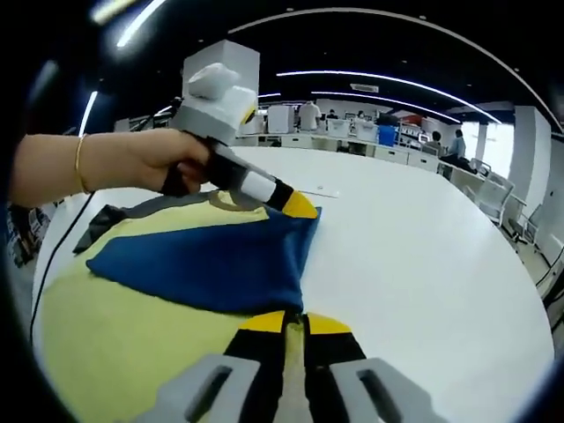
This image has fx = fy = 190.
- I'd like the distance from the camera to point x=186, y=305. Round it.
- 13cm
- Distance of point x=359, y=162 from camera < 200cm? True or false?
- True
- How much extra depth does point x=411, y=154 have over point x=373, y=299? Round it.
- 153cm
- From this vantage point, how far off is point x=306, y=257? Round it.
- 18cm
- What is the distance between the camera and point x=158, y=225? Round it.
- 24cm
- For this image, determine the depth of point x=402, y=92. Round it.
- 386cm
